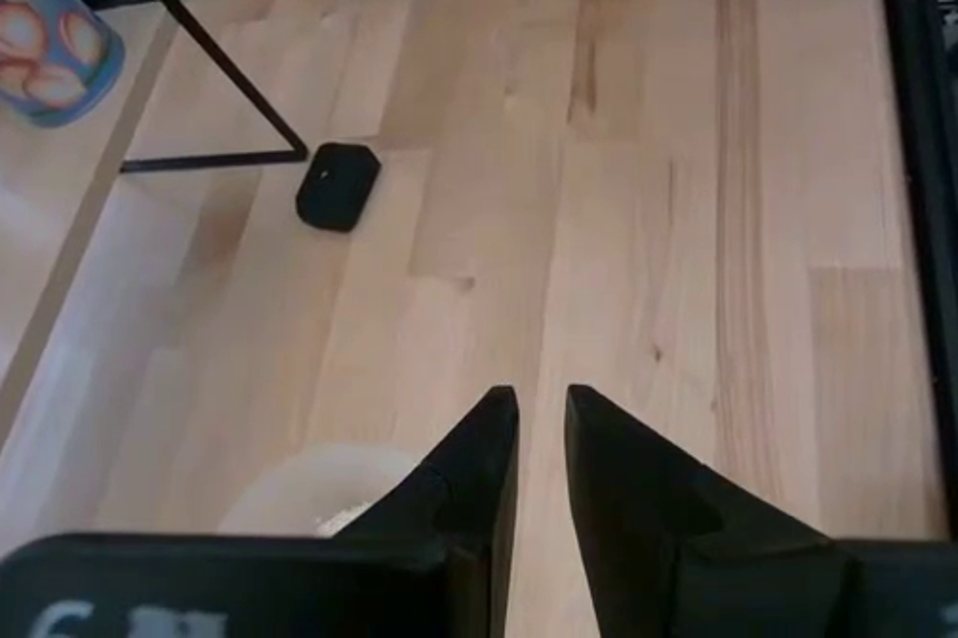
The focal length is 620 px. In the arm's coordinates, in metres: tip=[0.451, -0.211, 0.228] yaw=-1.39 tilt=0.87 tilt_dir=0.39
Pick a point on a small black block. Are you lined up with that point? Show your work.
Small black block: pixel (341, 178)
Going straight down, the gripper lands at: (608, 552)
Gap right in the picture ~ -0.156 m
Gap up in the picture ~ 0.241 m
Picture right, in the arm's axes = (cos(yaw), sin(yaw)) = (cos(-1.39), sin(-1.39)) = (0.180, -0.984)
Picture up, in the arm's axes = (-sin(yaw), cos(yaw)) = (0.984, 0.180)
Move = gap right * picture right + gap up * picture up = -0.156 * (0.180, -0.984) + 0.241 * (0.984, 0.180) = (0.209, 0.197) m
Target = tip + move = (0.451, -0.211) + (0.209, 0.197) = (0.660, -0.014) m
Distance to move = sqrt(0.209**2 + 0.197**2) = 0.287 m
Lined up (within 0.02 m)? 0.287 >= 0.02, so no
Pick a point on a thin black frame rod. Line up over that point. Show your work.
Thin black frame rod: pixel (273, 155)
Going straight down, the gripper lands at: (608, 552)
Gap right in the picture ~ -0.231 m
Gap up in the picture ~ 0.295 m
Picture right, in the arm's axes = (cos(yaw), sin(yaw)) = (cos(-1.39), sin(-1.39)) = (0.180, -0.984)
Picture up, in the arm's axes = (-sin(yaw), cos(yaw)) = (0.984, 0.180)
Move = gap right * picture right + gap up * picture up = -0.231 * (0.180, -0.984) + 0.295 * (0.984, 0.180) = (0.249, 0.280) m
Target = tip + move = (0.451, -0.211) + (0.249, 0.280) = (0.700, 0.069) m
Distance to move = sqrt(0.249**2 + 0.280**2) = 0.375 m
Lined up to begin with (within 0.02 m)? 0.375 >= 0.02, so no
